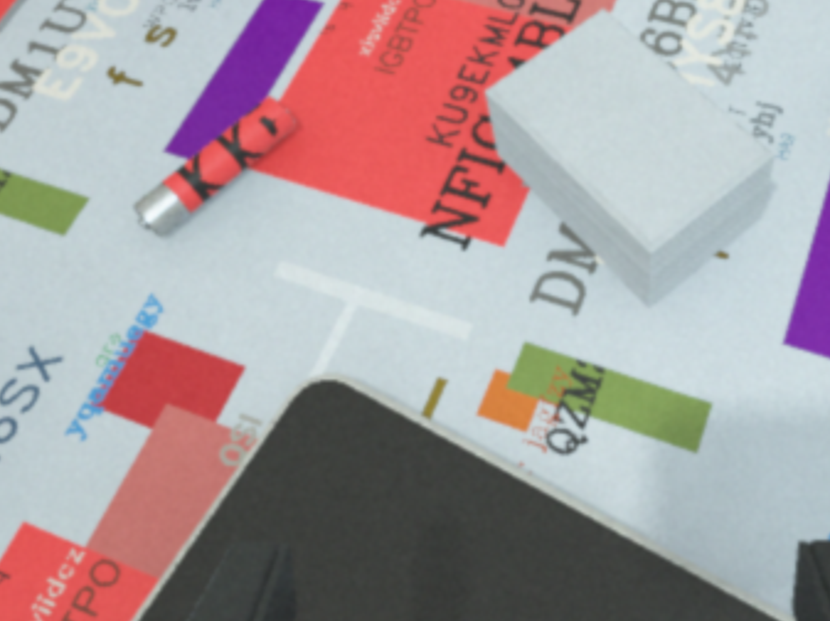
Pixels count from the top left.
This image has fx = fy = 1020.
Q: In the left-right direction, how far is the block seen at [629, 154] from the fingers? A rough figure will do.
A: 2 cm to the right, approximately.
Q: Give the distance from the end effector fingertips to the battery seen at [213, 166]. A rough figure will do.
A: Approximately 16 cm.
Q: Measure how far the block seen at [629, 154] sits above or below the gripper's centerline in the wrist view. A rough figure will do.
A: I'd say 2 cm up.
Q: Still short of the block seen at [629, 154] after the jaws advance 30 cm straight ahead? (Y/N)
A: N
